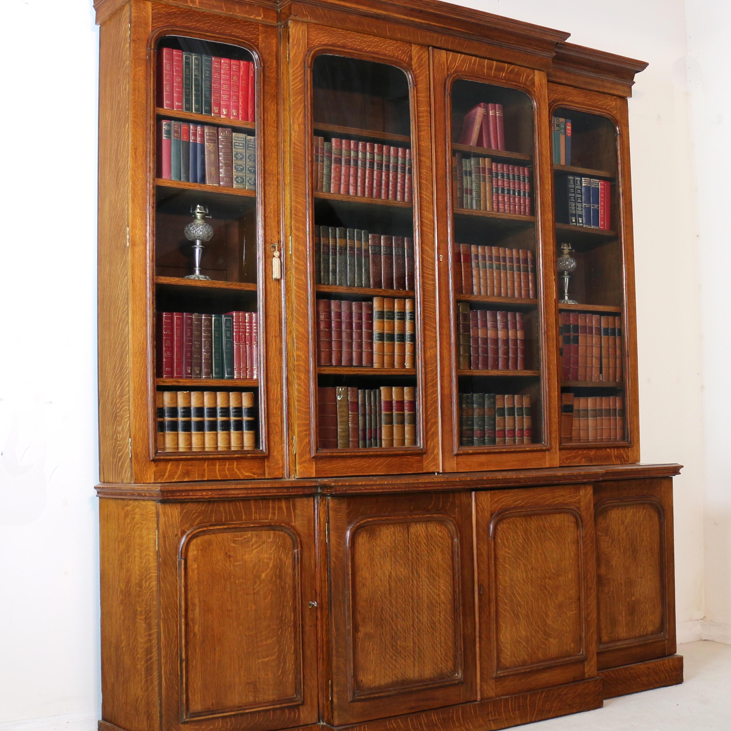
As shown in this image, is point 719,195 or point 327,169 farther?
point 719,195

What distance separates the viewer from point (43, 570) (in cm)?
288

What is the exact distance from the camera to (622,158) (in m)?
3.78

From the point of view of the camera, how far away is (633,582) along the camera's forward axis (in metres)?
3.46

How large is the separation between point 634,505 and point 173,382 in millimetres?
1759

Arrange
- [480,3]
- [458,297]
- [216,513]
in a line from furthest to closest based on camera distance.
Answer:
[480,3]
[458,297]
[216,513]

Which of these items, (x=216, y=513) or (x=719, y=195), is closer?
(x=216, y=513)

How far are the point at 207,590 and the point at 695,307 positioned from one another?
2.77m

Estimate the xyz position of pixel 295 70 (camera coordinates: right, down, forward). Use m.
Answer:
(-0.21, -0.90, 2.92)

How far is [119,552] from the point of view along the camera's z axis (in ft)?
9.09

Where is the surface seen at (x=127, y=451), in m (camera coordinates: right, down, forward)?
(-0.68, 0.24, 2.74)

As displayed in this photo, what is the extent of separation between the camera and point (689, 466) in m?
4.30

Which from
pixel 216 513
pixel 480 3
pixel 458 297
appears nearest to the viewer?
pixel 216 513

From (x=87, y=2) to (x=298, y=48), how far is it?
71 cm

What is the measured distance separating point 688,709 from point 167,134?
2460 mm

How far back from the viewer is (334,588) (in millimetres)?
2747

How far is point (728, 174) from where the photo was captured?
13.9 feet

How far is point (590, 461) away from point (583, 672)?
76cm

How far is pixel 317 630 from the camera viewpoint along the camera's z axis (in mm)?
2754

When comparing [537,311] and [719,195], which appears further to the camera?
[719,195]

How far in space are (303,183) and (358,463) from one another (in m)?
0.87

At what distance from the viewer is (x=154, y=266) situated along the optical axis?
9.04ft

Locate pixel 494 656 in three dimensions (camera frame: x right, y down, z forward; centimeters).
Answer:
(40, 91, 298)
